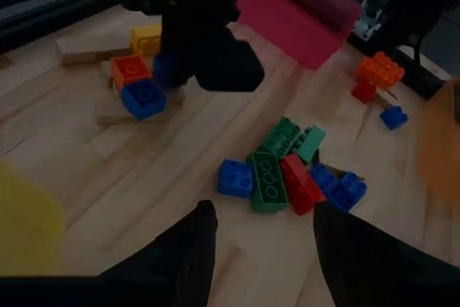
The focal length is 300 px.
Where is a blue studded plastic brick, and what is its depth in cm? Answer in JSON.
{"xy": [234, 180], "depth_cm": 31.0}
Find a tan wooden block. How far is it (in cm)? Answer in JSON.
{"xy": [91, 48], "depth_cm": 33.7}
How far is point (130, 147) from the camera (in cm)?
30.9
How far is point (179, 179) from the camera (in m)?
0.311
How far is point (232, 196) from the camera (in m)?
0.325
